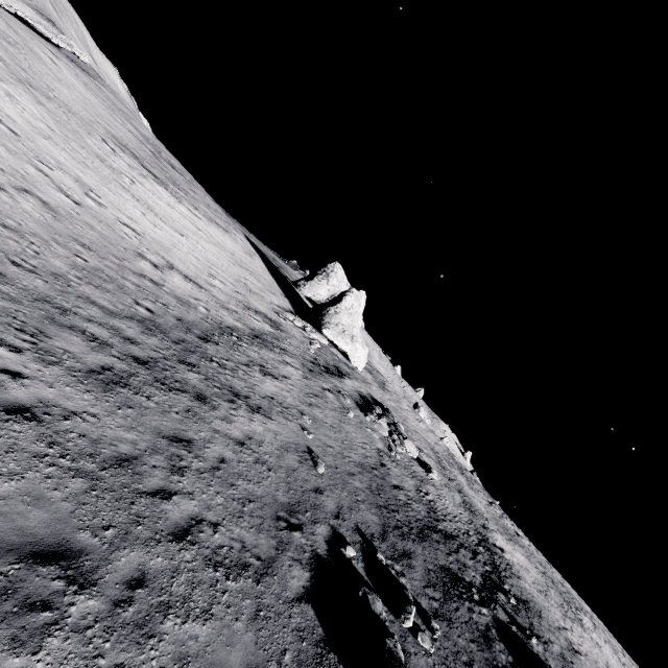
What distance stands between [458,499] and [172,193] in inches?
1243

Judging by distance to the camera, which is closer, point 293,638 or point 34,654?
point 34,654

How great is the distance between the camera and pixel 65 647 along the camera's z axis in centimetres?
448

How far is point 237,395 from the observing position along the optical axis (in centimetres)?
1349

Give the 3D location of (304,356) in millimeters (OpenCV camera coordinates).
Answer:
(-2060, 1554, 23125)

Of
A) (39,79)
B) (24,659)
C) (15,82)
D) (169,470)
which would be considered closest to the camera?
(24,659)

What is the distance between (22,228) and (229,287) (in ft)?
38.6

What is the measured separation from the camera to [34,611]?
180 inches

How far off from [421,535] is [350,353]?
56.0 ft

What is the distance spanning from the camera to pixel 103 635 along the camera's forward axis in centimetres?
487

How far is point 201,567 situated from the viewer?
6.83m

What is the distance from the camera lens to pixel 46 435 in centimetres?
672

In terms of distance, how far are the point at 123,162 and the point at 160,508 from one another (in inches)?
987

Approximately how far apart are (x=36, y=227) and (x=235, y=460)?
11.0 meters

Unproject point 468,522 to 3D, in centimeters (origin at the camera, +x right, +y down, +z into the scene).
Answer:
(801, 1125, 1995)

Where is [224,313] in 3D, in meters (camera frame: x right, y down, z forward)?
(-6.18, -1.15, 18.92)

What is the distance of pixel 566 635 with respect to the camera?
55.0 feet

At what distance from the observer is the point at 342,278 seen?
43.4 meters

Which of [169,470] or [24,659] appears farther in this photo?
[169,470]

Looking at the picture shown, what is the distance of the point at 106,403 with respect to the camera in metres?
8.50

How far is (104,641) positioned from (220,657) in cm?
197

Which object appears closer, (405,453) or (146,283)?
(146,283)

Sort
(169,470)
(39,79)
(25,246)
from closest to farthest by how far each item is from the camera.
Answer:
(169,470) < (25,246) < (39,79)
